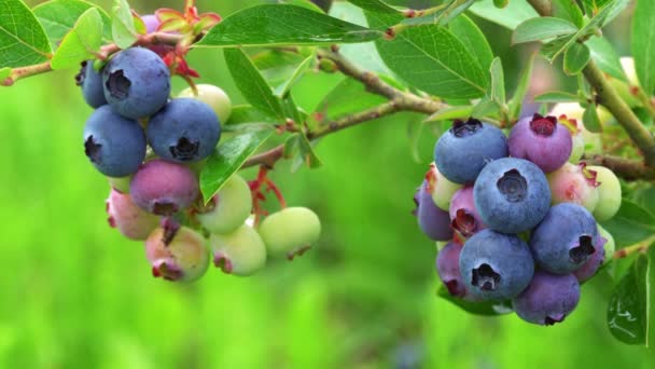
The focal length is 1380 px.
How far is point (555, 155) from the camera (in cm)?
27.5
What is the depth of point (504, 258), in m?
0.268
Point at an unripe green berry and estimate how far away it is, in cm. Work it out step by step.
Pixel: (290, 231)
Opposite edges: (264, 240), (320, 222)
Size in pixels = √((320 − 264)² + (240 − 222)²) = 59 px
Real size ≈ 1.4 cm
Distance = focal length × real size / size in pixels = 1380 × 1.4 / 59 = 32.7 cm
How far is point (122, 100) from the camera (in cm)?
27.7
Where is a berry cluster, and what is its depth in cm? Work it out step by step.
Pixel: (171, 167)
Opposite edges: (89, 62), (255, 271)
Size in pixels = √((255 − 89)² + (271 − 62)²) = 267 px
Real size ≈ 5.7 cm
Distance = focal length × real size / size in pixels = 1380 × 5.7 / 267 = 29.5 cm
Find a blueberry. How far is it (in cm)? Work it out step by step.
Pixel: (512, 195)
Opposite edges: (477, 177), (545, 213)
Size in pixels = √((545 − 477)² + (213 − 177)²) = 77 px
Real size ≈ 1.5 cm
Distance = focal length × real size / size in pixels = 1380 × 1.5 / 77 = 26.9 cm
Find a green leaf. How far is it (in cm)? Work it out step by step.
Pixel: (282, 28)
Opposite edges: (196, 43), (381, 32)
Size in pixels = √((381 − 196)² + (43 − 32)²) = 185 px
Real size ≈ 3.6 cm
Distance = focal length × real size / size in pixels = 1380 × 3.6 / 185 = 26.9 cm
